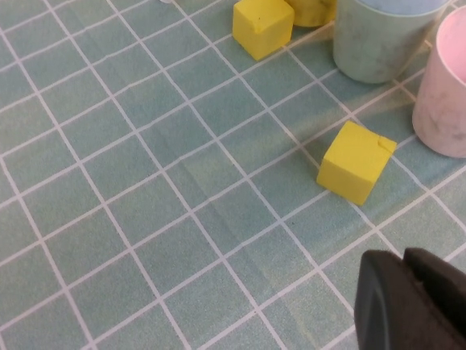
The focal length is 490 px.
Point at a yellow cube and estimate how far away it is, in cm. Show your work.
Location: (262, 15)
Opposite edges: (236, 39), (289, 5)
Size in the image = √((289 - 236)² + (39 - 5)²) = 63 px
Physical size ≈ 5.0 cm
Distance = focal length · physical size / size in the image = 490 · 5.0 / 63 = 38.9 cm
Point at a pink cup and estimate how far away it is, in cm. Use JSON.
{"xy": [439, 110], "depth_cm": 31.2}
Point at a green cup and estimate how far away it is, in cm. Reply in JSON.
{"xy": [377, 43], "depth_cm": 33.3}
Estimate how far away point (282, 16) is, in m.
0.377
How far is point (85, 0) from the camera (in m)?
0.446
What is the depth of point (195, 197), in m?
0.344
